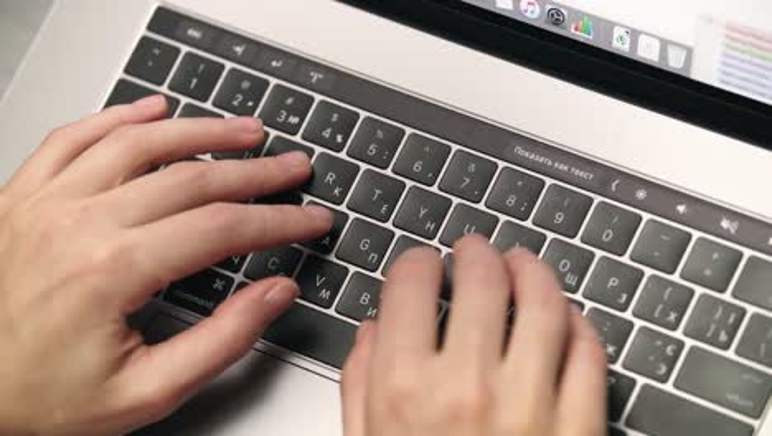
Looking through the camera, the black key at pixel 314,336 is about 22.3 in away.
